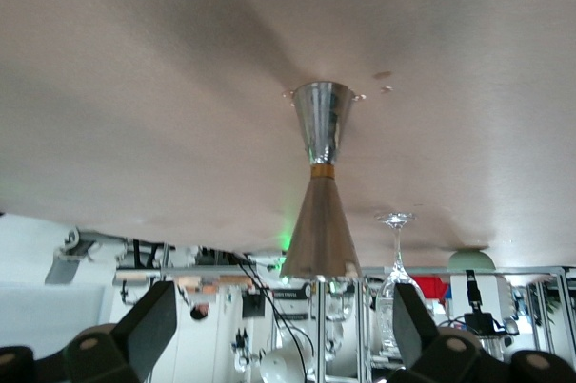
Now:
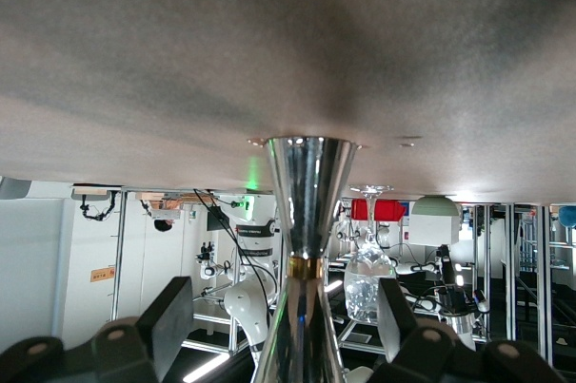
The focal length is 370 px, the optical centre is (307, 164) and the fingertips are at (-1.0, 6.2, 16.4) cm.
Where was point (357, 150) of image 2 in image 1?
[355, 101]
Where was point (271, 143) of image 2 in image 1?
[297, 93]
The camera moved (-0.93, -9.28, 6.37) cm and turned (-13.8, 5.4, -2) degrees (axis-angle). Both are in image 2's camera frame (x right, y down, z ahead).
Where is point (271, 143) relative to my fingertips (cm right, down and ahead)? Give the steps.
Match in image 1: (297, 93)
Lens distortion: small
Corrected for the turn = (297, 93) rotated by (13.8, -5.4, 2) degrees = (264, -8)
Parallax in y = -8 - 143 = -151 px
Pixels from centre = -8 - 164 = -172 px
Depth = (focal length * move down - pixels from centre * move ahead) / parallax = (370 * (-9.28) - (-172) * 6.37) / (-151) = (-3433.6 - (-1095.64)) / (-151) = -2337.96 / (-151) = 15.5 cm
Right of the camera = (x - centre x) * depth / focal length = (271 - 307) * 15.5 / 370 = -1.5 cm
Down from the camera = (y - centre y) * depth / focal length = (143 - 164) * 15.5 / 370 = -0.9 cm
From the fingertips = (right, down, depth) - fingertips = (-1.5, -0.9, 15.5) - (-1.0, 6.2, 16.4) = (-0.5, -7.1, -0.9) cm
Would closing now pinch that exact spot? no
